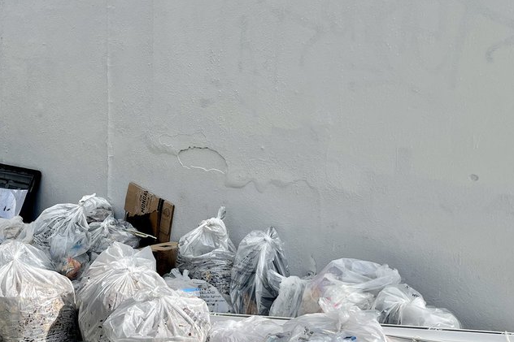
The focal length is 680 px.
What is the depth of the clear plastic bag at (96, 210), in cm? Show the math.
Edge pixels: (88, 194), (102, 221)
Physical span ≈ 24.8 cm
Span in the image = sqrt((102 - 88)^2 + (221 - 194)^2) = 30 px
Distance = focal length * physical span / span in the image = 680 * 24.8 / 30 = 562.1 cm
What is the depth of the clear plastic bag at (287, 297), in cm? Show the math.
Edge pixels: (295, 275), (283, 318)
Physical span ≈ 25.4 cm
Span in the image = sqrt((295 - 283)^2 + (318 - 275)^2) = 45 px
Distance = focal length * physical span / span in the image = 680 * 25.4 / 45 = 383.8 cm
